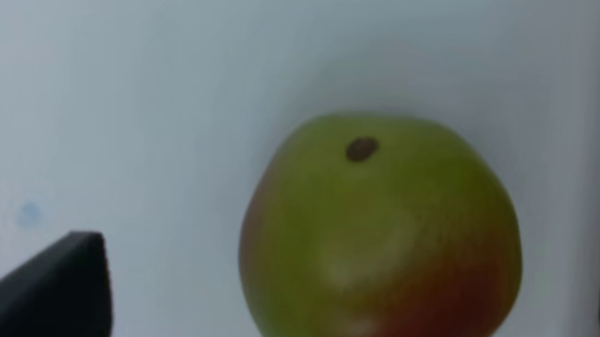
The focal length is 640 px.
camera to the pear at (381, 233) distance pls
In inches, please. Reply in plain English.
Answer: Approximately 5.5in.
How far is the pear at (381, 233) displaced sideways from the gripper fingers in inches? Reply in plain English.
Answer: That's 0.2in right.
